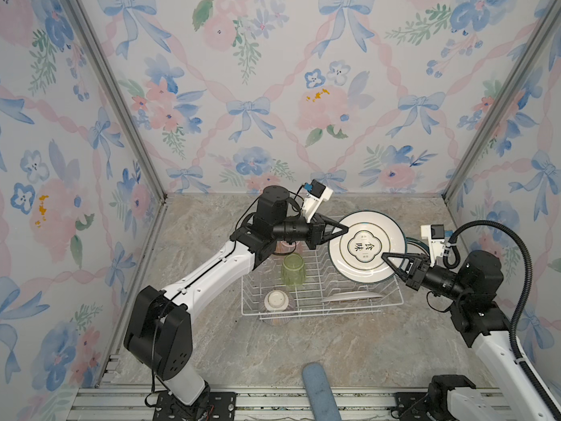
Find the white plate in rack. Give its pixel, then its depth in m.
(348, 295), 0.840 m
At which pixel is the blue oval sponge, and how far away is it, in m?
(317, 386), 0.763 m
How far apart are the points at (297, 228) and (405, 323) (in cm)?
49.3
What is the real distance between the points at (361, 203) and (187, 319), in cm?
91.5
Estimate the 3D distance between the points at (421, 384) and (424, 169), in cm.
76.4
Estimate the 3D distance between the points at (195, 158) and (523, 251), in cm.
101.7
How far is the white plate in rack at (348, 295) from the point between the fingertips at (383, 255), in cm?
18.7
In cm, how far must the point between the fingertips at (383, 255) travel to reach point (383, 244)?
2.7
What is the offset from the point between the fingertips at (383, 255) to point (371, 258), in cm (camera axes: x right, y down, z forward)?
-2.4, 0.9, 0.9
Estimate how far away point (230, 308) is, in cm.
92.4
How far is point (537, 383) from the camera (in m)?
0.462
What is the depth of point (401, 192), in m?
1.263
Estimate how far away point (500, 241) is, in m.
0.970
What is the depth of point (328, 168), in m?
1.174
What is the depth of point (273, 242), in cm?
62.5
